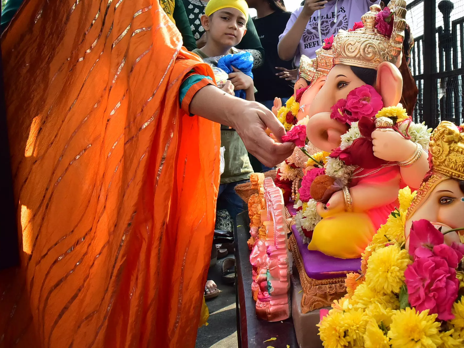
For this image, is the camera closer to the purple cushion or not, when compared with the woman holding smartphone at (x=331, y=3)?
yes
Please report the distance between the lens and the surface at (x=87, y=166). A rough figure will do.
roughly 101 centimeters
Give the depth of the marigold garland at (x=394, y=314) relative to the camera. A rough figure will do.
roughly 86 centimeters
